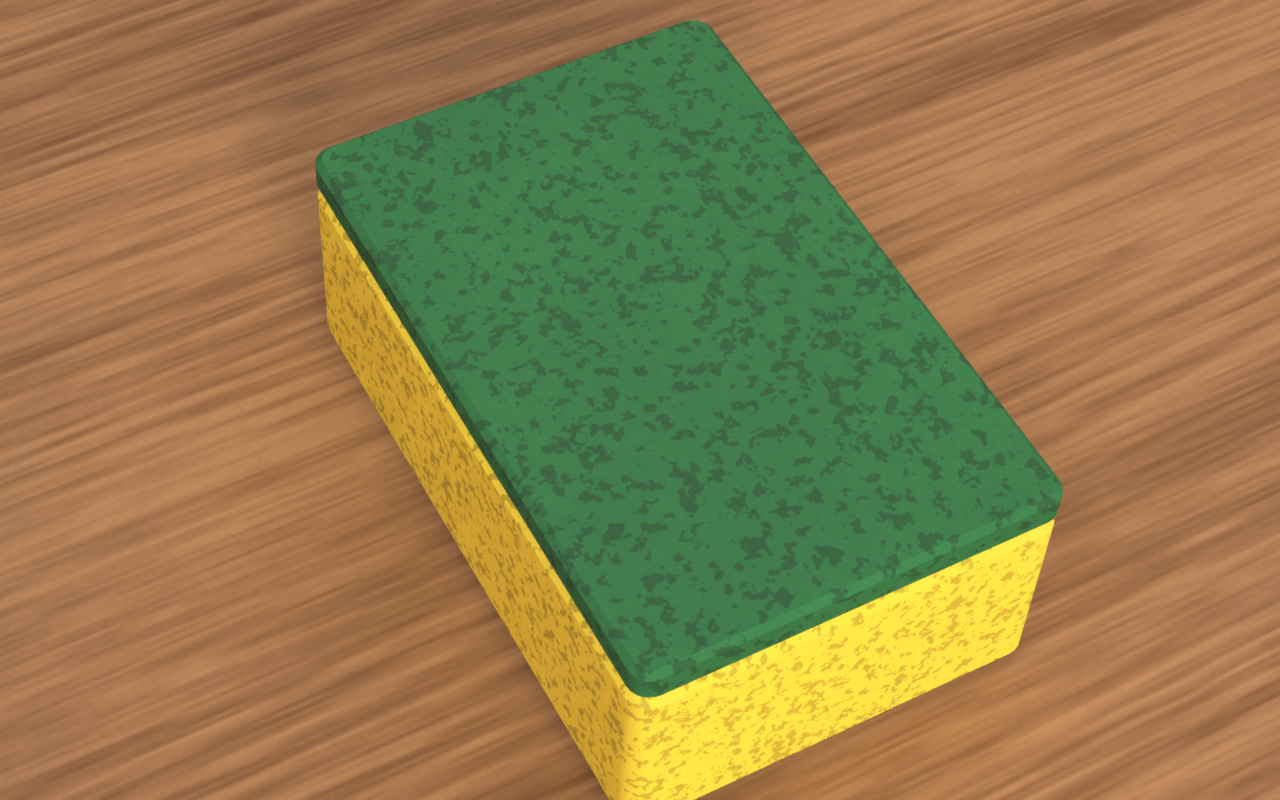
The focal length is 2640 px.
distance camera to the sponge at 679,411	359mm.
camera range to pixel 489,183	383mm.
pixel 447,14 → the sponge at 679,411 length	129mm.
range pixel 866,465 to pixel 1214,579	71mm.
